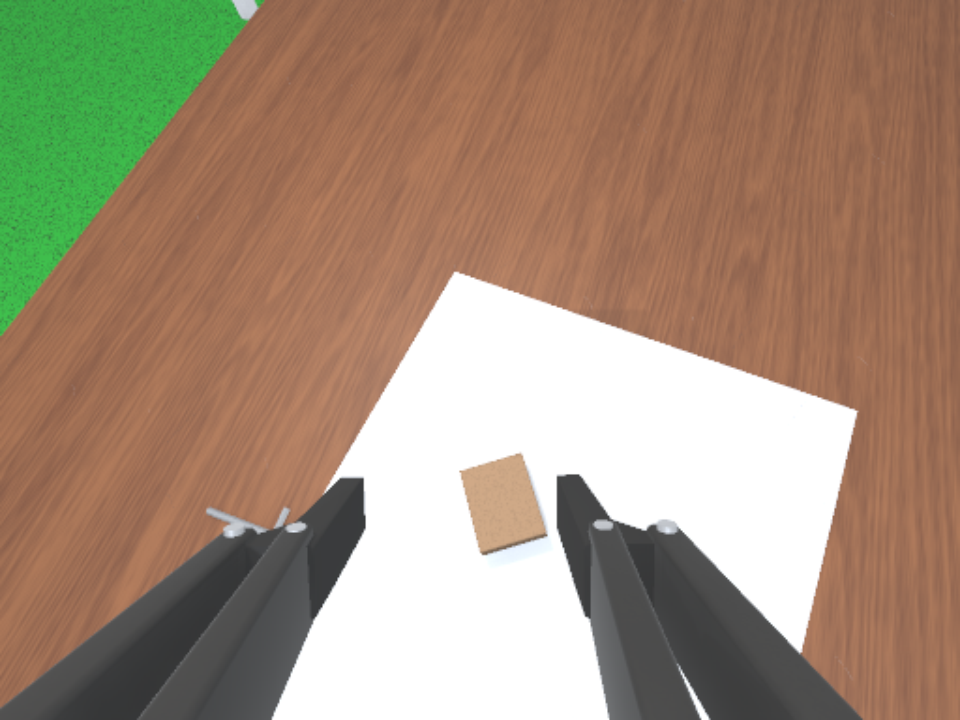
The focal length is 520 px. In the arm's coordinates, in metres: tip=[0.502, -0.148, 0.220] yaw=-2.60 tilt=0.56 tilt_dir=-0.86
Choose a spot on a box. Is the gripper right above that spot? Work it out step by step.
Box: pixel (503, 505)
Spot straight below the gripper: (515, 564)
Error right in the picture ≈ -0.007 m
Error up in the picture ≈ 0.041 m
Picture right, in the arm's axes = (cos(yaw), sin(yaw)) = (cos(-2.60), sin(-2.60)) = (-0.857, -0.516)
Picture up, in the arm's axes = (-sin(yaw), cos(yaw)) = (0.516, -0.857)
Move = error right * picture right + error up * picture up = -0.007 * (-0.857, -0.516) + 0.041 * (0.516, -0.857) = (0.027, -0.032) m
Goal = tip + move = (0.502, -0.148) + (0.027, -0.032) = (0.529, -0.180) m
Length of the move = sqrt(0.027^2 + (-0.032)^2) = 0.042 m
Lined up (within 0.02 m)? 0.042 >= 0.02, so no
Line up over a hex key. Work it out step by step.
Hex key: pixel (231, 518)
Spot straight below the gripper: (515, 564)
Error right in the picture ≈ -0.243 m
Error up in the picture ≈ 0.041 m
Picture right, in the arm's axes = (cos(yaw), sin(yaw)) = (cos(-2.60), sin(-2.60)) = (-0.857, -0.516)
Picture up, in the arm's axes = (-sin(yaw), cos(yaw)) = (0.516, -0.857)
Move = error right * picture right + error up * picture up = -0.243 * (-0.857, -0.516) + 0.041 * (0.516, -0.857) = (0.229, 0.090) m
Goal = tip + move = (0.502, -0.148) + (0.229, 0.090) = (0.731, -0.058) m
Length of the move = sqrt(0.229^2 + 0.090^2) = 0.246 m
Lined up to begin with (within 0.02 m)? 0.246 >= 0.02, so no
